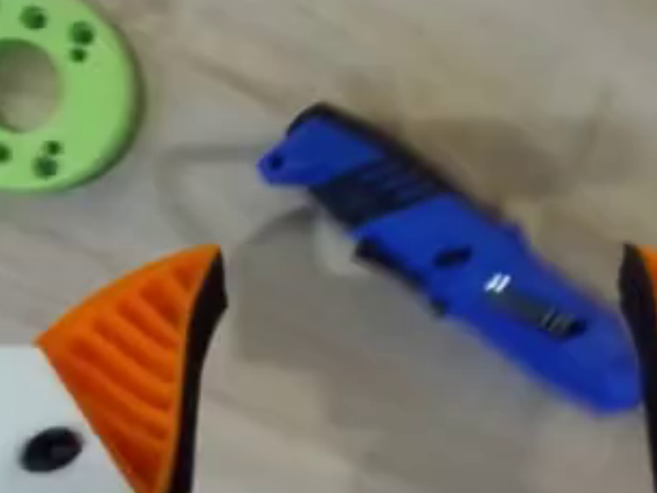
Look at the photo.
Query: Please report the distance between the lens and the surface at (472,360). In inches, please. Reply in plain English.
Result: The camera is separated from the surface at (472,360) by 15 inches.
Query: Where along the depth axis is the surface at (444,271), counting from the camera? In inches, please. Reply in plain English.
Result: Measured from the camera, the surface at (444,271) is 13 inches away.
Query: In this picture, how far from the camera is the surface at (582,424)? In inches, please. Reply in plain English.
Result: From the look of it, the surface at (582,424) is 15 inches from the camera.
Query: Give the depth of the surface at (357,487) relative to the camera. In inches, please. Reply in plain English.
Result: In this image, the depth of the surface at (357,487) is roughly 15 inches.
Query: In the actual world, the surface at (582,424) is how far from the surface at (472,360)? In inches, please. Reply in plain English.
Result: Going straight from the surface at (582,424) to the surface at (472,360) covers 3 inches.
